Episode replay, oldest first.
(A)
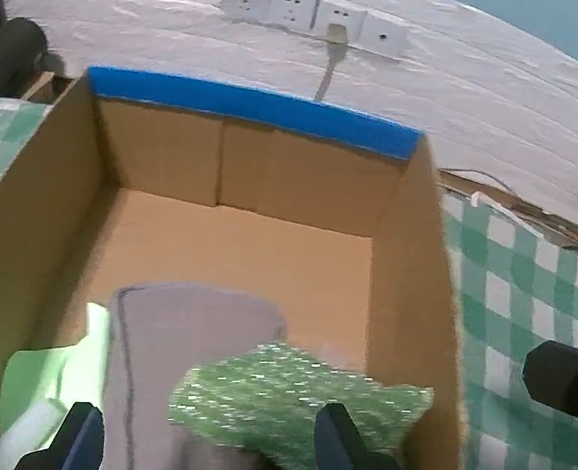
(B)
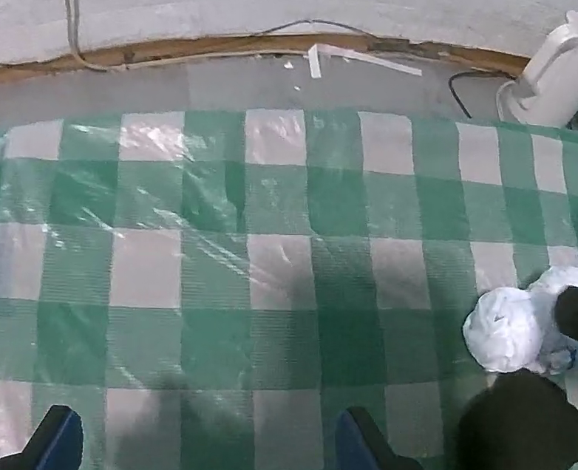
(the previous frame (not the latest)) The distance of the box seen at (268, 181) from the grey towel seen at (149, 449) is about 201 mm.
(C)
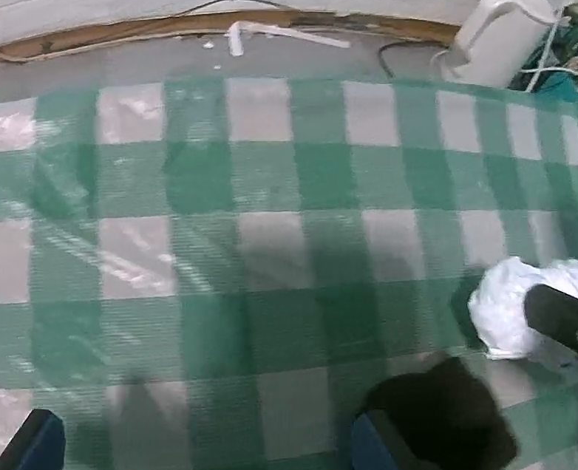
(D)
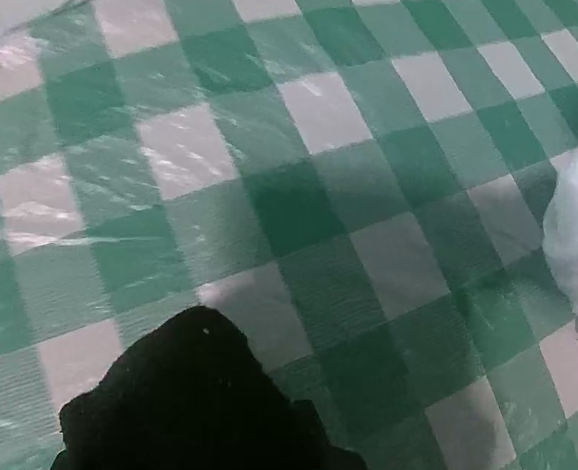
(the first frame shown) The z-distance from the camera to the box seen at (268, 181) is 328 mm.
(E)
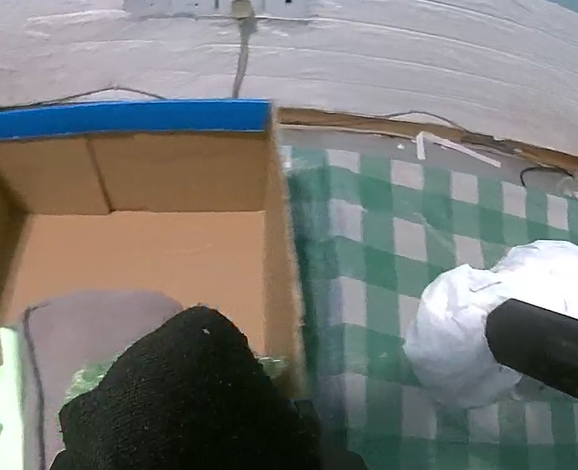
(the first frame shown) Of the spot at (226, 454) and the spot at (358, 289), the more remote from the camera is the spot at (358, 289).
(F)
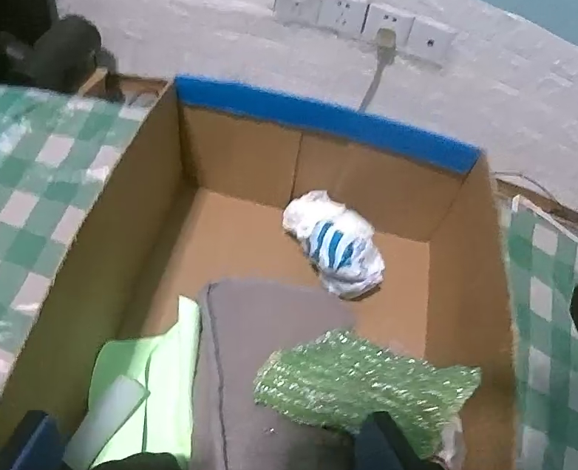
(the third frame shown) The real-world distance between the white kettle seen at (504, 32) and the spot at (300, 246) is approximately 724 mm.
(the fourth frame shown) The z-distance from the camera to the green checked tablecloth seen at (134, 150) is 165 mm.
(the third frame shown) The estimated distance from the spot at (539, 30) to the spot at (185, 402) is 831 mm.
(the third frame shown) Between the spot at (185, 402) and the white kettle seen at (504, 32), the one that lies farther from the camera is the white kettle seen at (504, 32).
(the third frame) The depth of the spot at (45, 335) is 153 mm.
